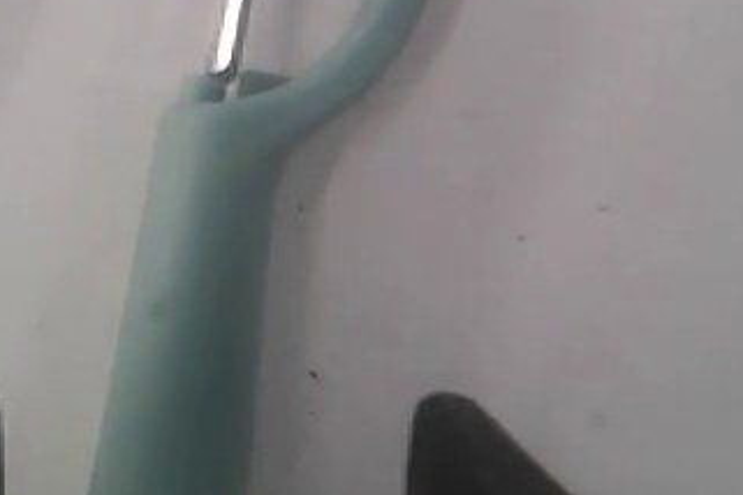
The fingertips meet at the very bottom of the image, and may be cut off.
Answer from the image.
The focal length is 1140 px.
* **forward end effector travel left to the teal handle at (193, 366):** 2.9 cm.
